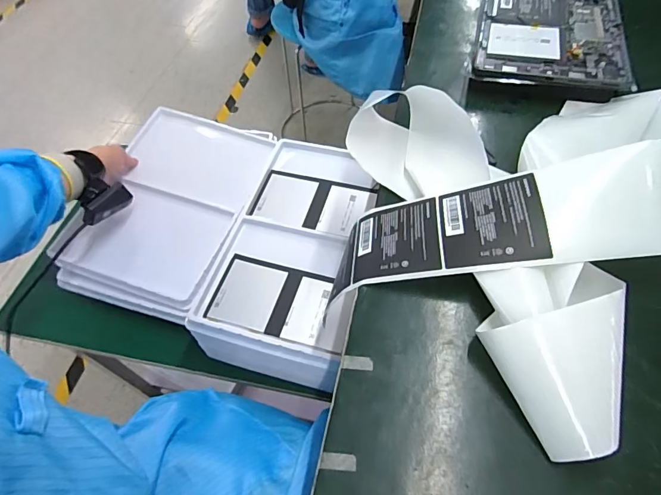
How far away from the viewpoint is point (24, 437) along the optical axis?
20.8cm

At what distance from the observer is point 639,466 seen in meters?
0.268

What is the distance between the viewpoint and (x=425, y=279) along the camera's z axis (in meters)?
0.340

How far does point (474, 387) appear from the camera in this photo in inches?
11.98

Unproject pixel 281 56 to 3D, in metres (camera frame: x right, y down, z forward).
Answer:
(-0.211, -0.829, 1.811)

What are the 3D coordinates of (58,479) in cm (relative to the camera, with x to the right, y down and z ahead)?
(-14.1, 12.0, 21.5)

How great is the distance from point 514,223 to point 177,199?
0.508m

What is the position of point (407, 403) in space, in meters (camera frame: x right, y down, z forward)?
(0.055, 0.112, 0.299)

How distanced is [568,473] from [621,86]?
0.409 meters

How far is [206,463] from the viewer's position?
353 mm

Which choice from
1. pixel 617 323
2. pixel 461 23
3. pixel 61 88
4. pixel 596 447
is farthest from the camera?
pixel 61 88

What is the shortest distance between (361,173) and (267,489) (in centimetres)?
41.0

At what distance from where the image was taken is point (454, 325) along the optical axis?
0.332m

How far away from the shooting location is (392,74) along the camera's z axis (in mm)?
1082

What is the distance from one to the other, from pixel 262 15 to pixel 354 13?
107.7cm

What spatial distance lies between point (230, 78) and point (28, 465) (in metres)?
1.827

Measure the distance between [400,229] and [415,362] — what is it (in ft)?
0.388

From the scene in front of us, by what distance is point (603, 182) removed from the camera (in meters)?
0.324

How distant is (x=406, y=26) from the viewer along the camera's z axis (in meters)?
1.003

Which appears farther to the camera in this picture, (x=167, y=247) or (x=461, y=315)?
(x=167, y=247)

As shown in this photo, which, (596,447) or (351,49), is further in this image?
(351,49)

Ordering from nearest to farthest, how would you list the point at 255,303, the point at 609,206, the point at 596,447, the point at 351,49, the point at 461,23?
1. the point at 596,447
2. the point at 609,206
3. the point at 255,303
4. the point at 461,23
5. the point at 351,49

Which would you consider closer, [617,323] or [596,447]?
[596,447]
